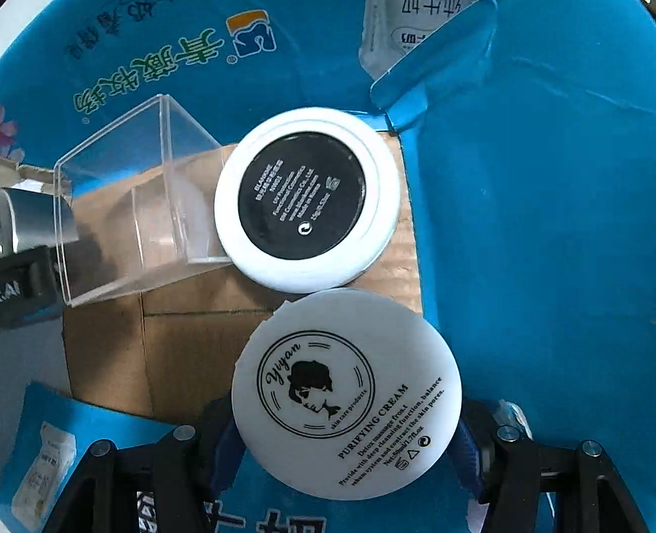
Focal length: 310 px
| bare brown cardboard floor in view | yes |
| pixel of the open blue carton | (574, 230) |
| dist the point at (88, 257) to the point at (546, 175) | 22.6 cm |
| white cream jar position in the image | (345, 392) |
| the point at (510, 292) z-depth | 8.8 cm |
